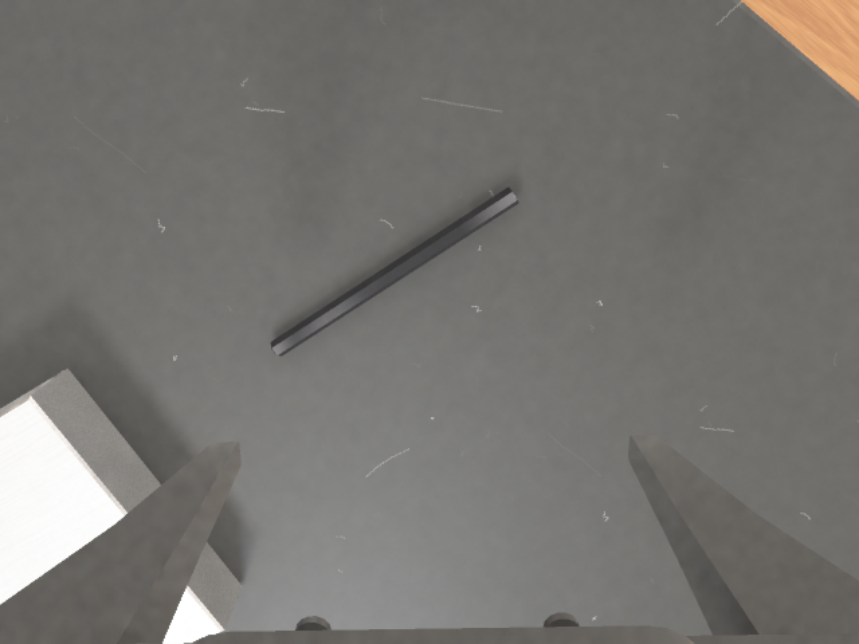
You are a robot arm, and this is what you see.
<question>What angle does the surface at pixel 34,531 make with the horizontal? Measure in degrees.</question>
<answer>0°</answer>
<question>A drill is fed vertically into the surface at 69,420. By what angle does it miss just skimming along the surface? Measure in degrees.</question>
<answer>0°</answer>
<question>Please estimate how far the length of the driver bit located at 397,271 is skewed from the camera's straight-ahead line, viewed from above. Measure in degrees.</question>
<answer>54°</answer>
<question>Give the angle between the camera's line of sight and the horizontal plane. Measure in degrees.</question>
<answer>72°</answer>
